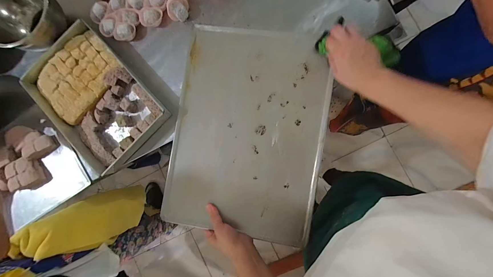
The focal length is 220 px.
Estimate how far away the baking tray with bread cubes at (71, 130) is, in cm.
51.8
